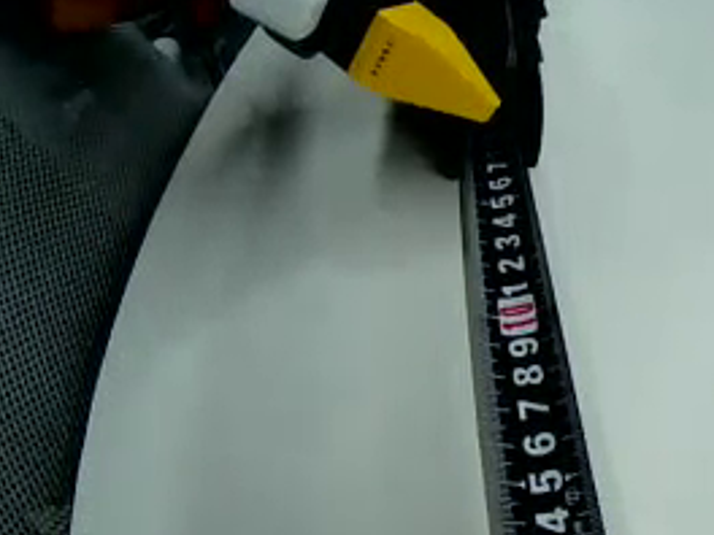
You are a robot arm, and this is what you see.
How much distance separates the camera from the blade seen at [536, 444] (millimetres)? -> about 124 millimetres
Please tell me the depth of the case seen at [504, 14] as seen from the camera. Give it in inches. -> about 7.2 inches
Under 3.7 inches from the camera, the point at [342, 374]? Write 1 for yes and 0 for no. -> 0
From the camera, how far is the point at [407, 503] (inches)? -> about 5.6 inches
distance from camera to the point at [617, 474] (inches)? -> about 4.9 inches
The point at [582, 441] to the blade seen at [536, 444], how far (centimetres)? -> about 1.1 centimetres
